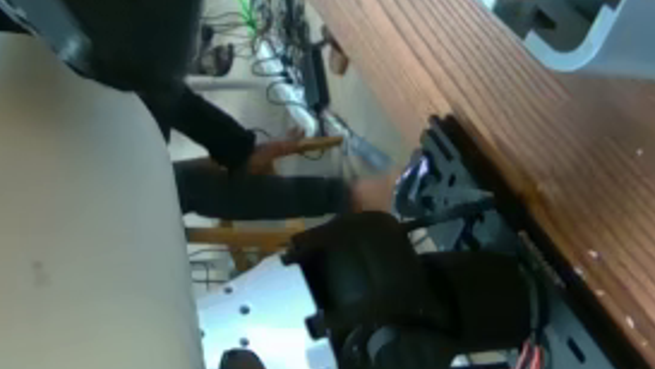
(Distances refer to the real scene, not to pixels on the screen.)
Going straight from the spot at pixel <265, 334> to the spot at pixel <63, 279> covers 0.370 metres.
Out of the spot at pixel <63, 279> and the spot at pixel <457, 279>, the one further from the camera is the spot at pixel <457, 279>.
The distance between the lens and the spot at pixel <73, 283> is 0.072 metres.
The camera is separated from the spot at pixel <65, 331> by 0.066 metres.
The camera is separated from the spot at pixel <317, 267> by 0.445 metres.
Looking through the camera, the spot at pixel <298, 307> is about 0.432 metres away.
